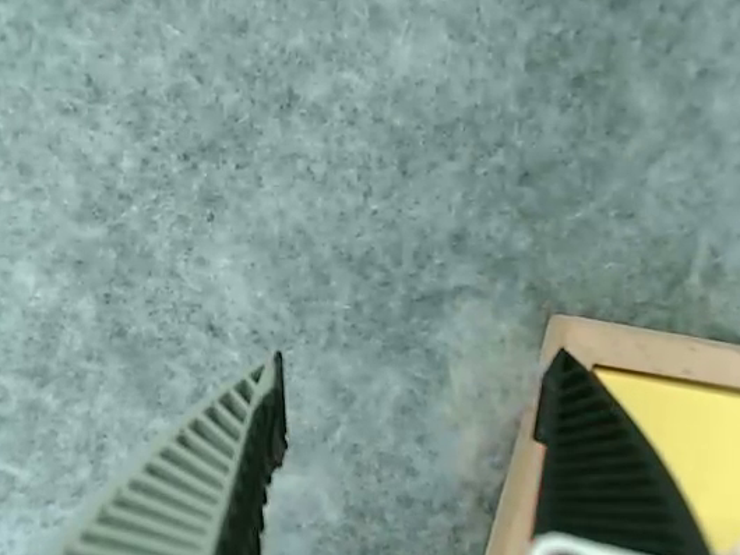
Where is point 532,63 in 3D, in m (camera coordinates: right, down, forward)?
(0.038, -0.050, 0.150)

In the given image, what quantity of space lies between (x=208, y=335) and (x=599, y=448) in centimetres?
9.2

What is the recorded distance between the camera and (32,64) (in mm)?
133

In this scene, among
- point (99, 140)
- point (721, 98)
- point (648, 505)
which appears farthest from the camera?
point (721, 98)

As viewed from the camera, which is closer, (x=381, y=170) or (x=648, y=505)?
(x=648, y=505)

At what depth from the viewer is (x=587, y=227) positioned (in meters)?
0.160

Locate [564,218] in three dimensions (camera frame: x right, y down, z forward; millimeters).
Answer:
(48, -15, 158)

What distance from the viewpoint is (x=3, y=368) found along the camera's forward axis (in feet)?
0.472

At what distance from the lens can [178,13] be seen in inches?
5.34

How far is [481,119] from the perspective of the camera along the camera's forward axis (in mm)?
151

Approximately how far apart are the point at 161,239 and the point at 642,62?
0.397 ft

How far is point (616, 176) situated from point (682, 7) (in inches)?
1.63

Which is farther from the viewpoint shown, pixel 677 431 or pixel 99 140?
pixel 677 431

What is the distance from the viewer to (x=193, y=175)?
0.466 ft

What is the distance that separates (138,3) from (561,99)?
3.84 inches

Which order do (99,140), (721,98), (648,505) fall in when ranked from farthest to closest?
(721,98)
(99,140)
(648,505)

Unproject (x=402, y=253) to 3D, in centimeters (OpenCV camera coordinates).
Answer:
(0.8, -0.6, 15.3)

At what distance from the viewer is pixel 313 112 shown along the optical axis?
0.473ft

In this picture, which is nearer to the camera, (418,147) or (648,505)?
(648,505)

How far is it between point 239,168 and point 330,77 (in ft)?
0.095

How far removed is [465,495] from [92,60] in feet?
0.455

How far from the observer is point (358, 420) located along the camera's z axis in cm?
15.9

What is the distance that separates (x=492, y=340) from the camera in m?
0.161
